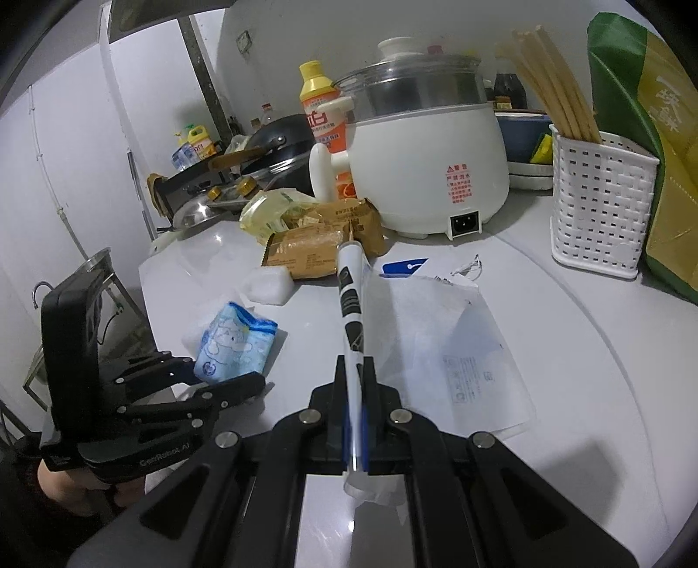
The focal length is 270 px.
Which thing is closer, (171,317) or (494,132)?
(494,132)

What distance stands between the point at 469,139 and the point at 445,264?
0.120 m

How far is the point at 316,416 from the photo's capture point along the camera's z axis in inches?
3.13

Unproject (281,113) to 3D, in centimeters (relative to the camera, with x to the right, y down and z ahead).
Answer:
(-25.8, -63.7, 77.7)

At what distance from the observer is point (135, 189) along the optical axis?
1124 millimetres

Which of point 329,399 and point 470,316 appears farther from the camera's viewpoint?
point 470,316

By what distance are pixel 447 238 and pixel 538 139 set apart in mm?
196

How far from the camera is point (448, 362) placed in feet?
0.511

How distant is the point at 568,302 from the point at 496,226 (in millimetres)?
130

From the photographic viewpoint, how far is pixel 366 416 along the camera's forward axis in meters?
0.082

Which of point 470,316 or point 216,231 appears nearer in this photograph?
point 470,316

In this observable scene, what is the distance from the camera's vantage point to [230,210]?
0.656 meters

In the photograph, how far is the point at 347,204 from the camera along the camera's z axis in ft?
0.867

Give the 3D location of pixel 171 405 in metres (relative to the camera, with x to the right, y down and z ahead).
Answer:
(-0.109, 0.068, 0.122)

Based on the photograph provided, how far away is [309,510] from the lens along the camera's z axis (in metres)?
0.110

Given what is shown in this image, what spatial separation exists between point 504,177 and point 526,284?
0.394ft

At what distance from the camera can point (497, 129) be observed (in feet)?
0.662
